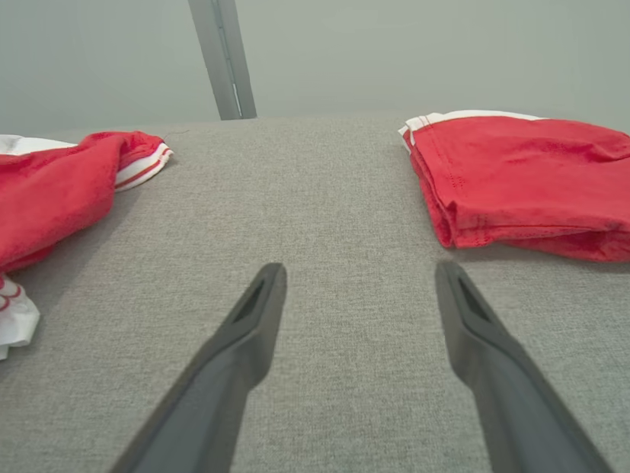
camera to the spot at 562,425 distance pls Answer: Maybe 5.9cm.
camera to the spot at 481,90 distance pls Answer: Maybe 68.6cm.
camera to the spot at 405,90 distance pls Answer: Maybe 69.0cm.
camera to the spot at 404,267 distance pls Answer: Maybe 23.1cm.
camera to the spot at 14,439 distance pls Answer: Maybe 17.8cm.
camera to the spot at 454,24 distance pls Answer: Maybe 61.3cm.
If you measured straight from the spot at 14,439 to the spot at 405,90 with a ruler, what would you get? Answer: Roughly 70.1cm in a straight line.
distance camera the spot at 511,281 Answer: Close to 21.6cm.
